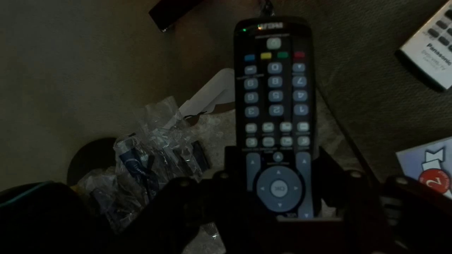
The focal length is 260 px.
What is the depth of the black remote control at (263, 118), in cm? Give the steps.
Actual size ~ 4.5 cm
Edges: (236, 119), (315, 117)
Size in the image = sqrt((315 - 236)**2 + (119 - 117)**2) = 79 px
Distance from the camera = focal length * actual size / size in the image = 260 * 4.5 / 79 = 14.8 cm
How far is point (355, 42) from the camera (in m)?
0.28
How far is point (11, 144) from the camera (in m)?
1.09
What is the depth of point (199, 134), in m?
0.41
